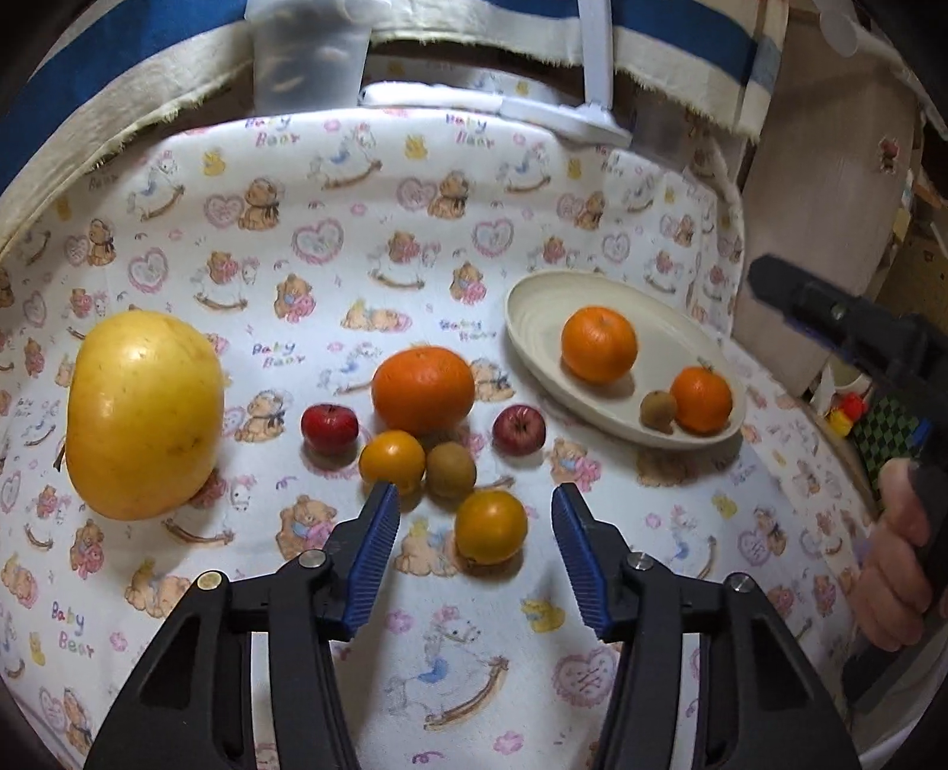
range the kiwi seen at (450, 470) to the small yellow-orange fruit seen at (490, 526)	3 centimeters
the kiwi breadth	2 centimeters
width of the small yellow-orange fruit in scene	3 centimeters
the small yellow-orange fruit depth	13 centimeters
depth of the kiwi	15 centimeters
